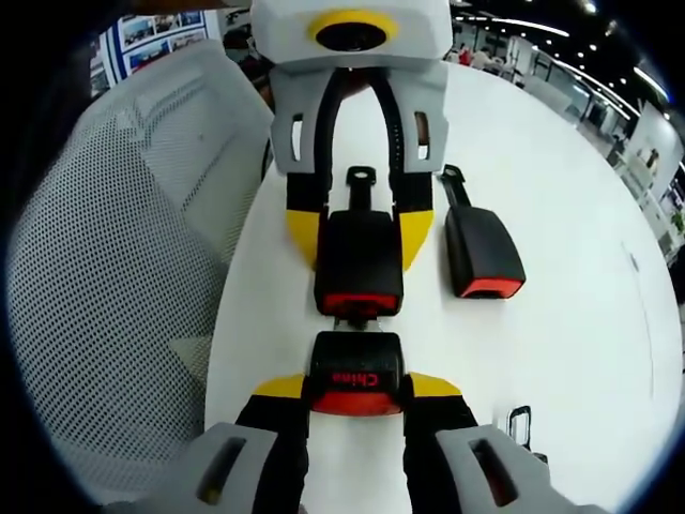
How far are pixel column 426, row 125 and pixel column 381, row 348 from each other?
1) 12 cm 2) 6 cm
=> 1
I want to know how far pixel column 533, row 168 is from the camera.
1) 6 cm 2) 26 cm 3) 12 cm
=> 2
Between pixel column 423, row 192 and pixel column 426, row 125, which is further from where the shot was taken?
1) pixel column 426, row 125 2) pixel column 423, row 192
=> 2
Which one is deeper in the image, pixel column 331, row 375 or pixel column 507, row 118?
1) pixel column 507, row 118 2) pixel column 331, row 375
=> 1
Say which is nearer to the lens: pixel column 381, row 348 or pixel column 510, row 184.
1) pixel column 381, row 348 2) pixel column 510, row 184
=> 1
